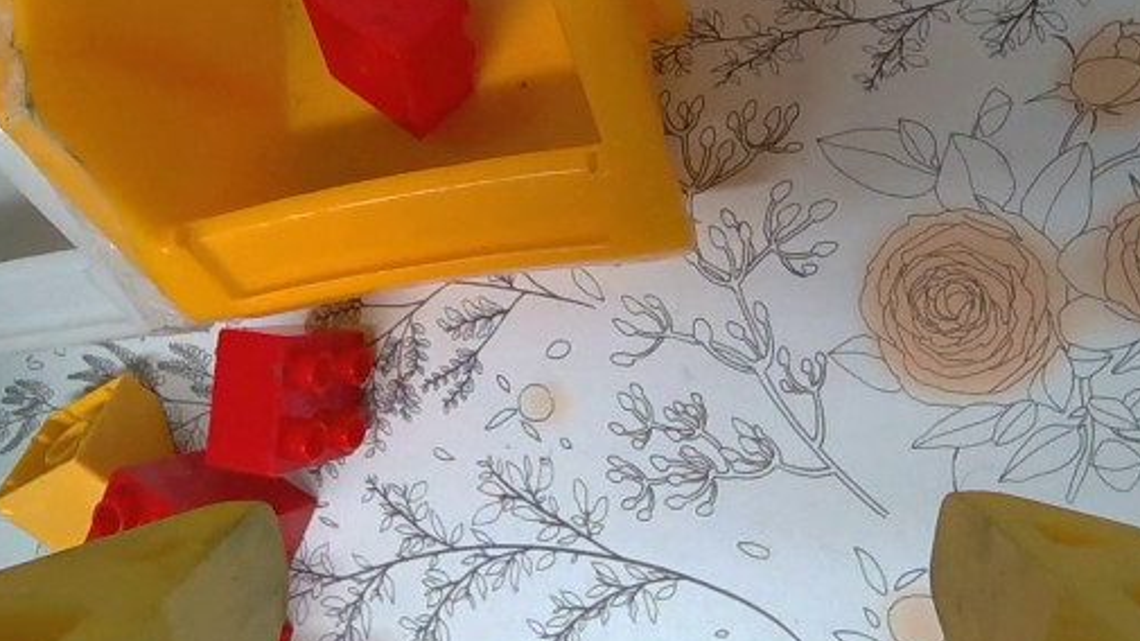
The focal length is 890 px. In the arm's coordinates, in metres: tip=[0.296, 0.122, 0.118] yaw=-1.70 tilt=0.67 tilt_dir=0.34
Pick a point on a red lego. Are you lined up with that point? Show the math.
Red lego: pixel (292, 396)
Where the gripper would land if it went straight down: (768, 431)
Error right in the picture ≈ -0.102 m
Error up in the picture ≈ 0.009 m
Picture right, in the arm's axes = (cos(yaw), sin(yaw)) = (cos(-1.70), sin(-1.70)) = (-0.129, -0.992)
Picture up, in the arm's axes = (-sin(yaw), cos(yaw)) = (0.992, -0.129)
Move = error right × picture right + error up × picture up = -0.102 × (-0.129, -0.992) + 0.009 × (0.992, -0.129) = (0.022, 0.100) m
Goal = tip + move = (0.296, 0.122) + (0.022, 0.100) = (0.318, 0.222) m
Length of the move = √(0.022² + 0.100²) = 0.102 m
Lined up (within 0.02 m)? 0.102 ≥ 0.02, so no
